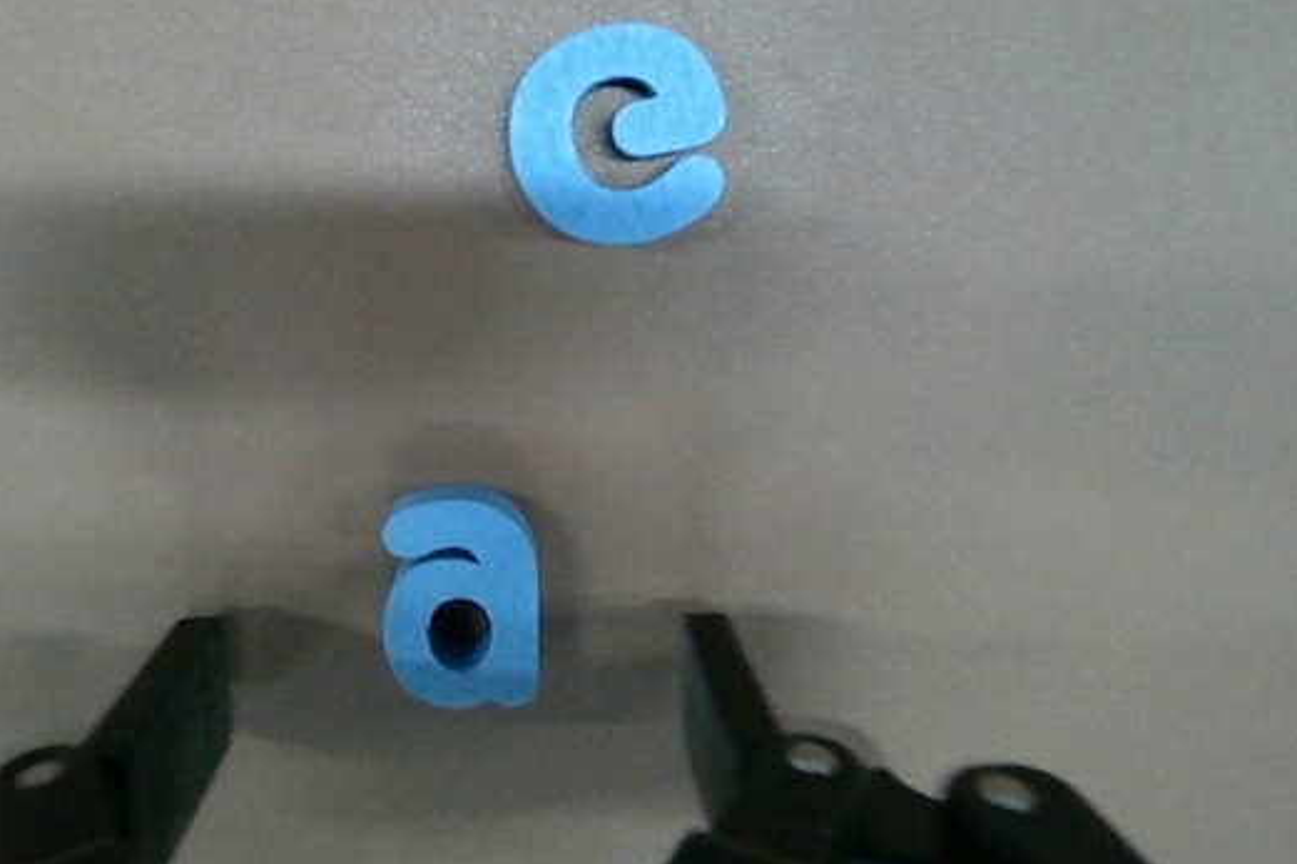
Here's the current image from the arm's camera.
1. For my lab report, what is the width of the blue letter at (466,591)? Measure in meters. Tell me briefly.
Roughly 0.022 m.
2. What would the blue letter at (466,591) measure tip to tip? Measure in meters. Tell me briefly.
0.034 m.
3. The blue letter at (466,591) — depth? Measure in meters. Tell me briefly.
Around 0.143 m.
